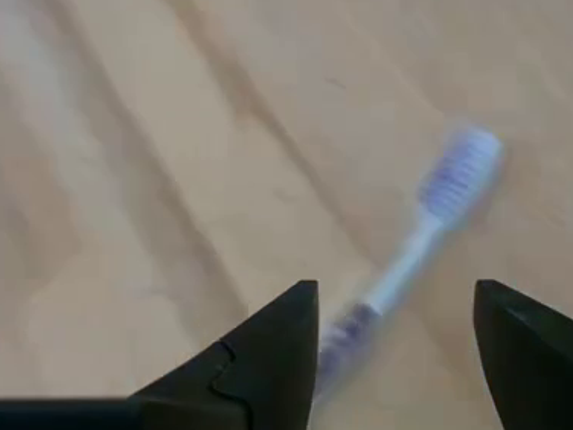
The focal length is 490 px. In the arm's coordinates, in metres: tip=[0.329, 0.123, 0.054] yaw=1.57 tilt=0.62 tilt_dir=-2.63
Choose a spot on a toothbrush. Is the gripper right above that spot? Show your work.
Toothbrush: at (422, 243)
Going straight down, the gripper lands at: (437, 297)
Error right in the picture: about -0.005 m
Error up in the picture: about 0.018 m
Picture right, in the arm's axes = (cos(yaw), sin(yaw)) = (cos(1.57), sin(1.57)) = (0.001, 1.000)
Picture up, in the arm's axes = (-sin(yaw), cos(yaw)) = (-1.000, 0.001)
Move = error right * picture right + error up * picture up = -0.005 * (0.001, 1.000) + 0.018 * (-1.000, 0.001) = (-0.018, -0.005) m
Goal = tip + move = (0.329, 0.123) + (-0.018, -0.005) = (0.311, 0.118) m
Length of the move = sqrt((-0.018)^2 + (-0.005)^2) = 0.019 m
Lined up (within 0.02 m)? 0.019 < 0.02, so yes
